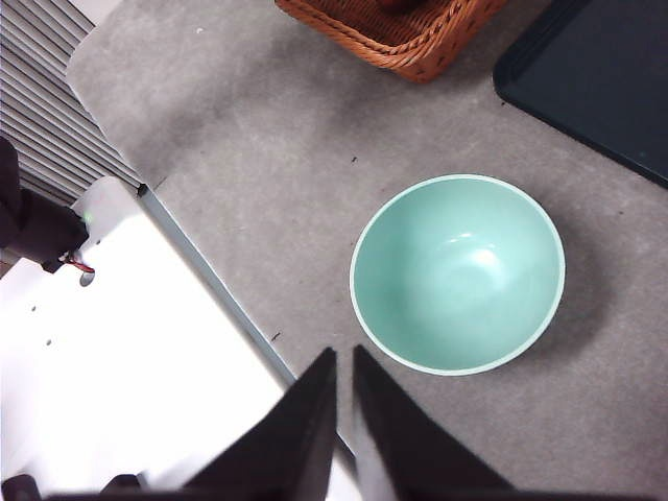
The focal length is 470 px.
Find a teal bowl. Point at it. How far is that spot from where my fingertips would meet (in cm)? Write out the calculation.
Where the fingertips would meet: pixel (346, 362), depth ≈ 12.3 cm
Teal bowl: pixel (457, 268), depth ≈ 32.4 cm
Forward = object depth - fingertip depth = 32.4 - 12.3 = 20.1 cm
Right of the fingertips ≈ 7.8 cm
Down from the fingertips ≈ -1.6 cm
Distance = √(forward² + right² + down²) = √(20.1² + 7.8² + (-1.6)²) = 21.6 cm
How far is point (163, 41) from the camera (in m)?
0.575
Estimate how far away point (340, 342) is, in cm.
33.8
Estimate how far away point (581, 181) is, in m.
0.313
